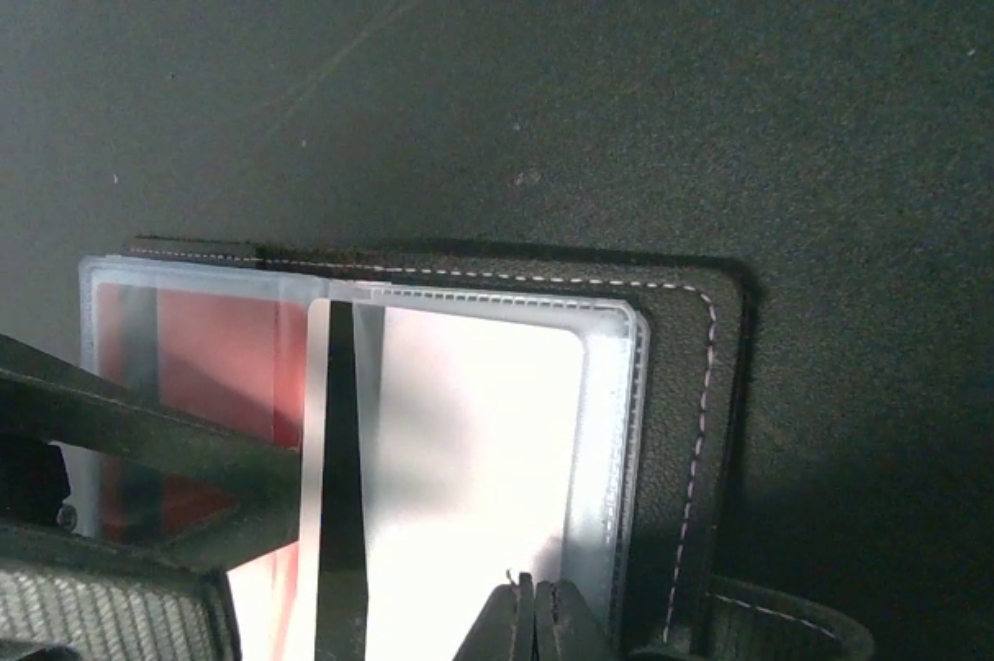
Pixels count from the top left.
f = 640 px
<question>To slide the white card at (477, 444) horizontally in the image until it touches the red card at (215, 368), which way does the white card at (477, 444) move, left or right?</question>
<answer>Left</answer>
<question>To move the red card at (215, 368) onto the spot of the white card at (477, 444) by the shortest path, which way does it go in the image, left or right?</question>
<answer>Right</answer>
